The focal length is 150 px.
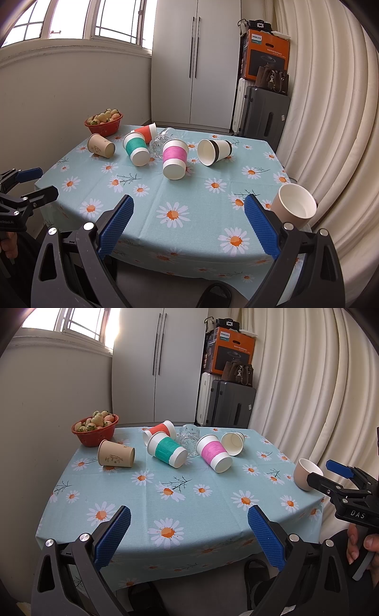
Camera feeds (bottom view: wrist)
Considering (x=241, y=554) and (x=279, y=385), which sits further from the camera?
(x=279, y=385)

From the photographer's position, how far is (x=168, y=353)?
48.05 inches

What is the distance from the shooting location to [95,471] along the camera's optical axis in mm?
331

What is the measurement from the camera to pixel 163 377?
54.50 inches

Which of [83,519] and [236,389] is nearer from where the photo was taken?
[83,519]

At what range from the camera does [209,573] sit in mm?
497

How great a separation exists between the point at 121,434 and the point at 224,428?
462mm

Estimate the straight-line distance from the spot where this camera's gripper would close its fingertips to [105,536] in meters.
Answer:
0.080

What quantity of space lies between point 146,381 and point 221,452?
57.45 inches

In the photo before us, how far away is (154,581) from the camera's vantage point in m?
0.442

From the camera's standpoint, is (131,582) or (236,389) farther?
(236,389)

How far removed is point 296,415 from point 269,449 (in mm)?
595

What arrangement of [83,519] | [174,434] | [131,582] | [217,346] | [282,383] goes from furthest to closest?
1. [217,346]
2. [282,383]
3. [174,434]
4. [131,582]
5. [83,519]

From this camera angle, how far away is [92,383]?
2.839 ft

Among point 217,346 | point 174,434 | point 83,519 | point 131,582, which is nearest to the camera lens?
point 83,519

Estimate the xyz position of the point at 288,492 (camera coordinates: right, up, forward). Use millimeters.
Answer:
(278, -73, 342)

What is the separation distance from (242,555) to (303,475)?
0.301 m

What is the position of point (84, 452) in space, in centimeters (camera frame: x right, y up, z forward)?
(-35.3, 4.6, 39.2)

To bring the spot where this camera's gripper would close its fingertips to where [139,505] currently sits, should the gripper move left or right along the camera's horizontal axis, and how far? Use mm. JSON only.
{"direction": "left", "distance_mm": 100}

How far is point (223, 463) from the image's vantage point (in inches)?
14.31

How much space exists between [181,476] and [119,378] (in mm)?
1534

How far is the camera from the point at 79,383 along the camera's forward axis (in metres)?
0.660

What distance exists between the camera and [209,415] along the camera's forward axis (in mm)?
1462

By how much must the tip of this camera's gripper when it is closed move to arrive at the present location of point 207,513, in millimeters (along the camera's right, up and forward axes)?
(34, -57, 145)

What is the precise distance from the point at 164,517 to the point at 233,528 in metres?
0.130

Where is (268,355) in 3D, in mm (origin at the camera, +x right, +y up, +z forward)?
(710, 1016, 906)

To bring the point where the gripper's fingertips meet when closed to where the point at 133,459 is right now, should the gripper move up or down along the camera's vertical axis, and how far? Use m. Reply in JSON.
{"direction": "up", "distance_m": 0.054}
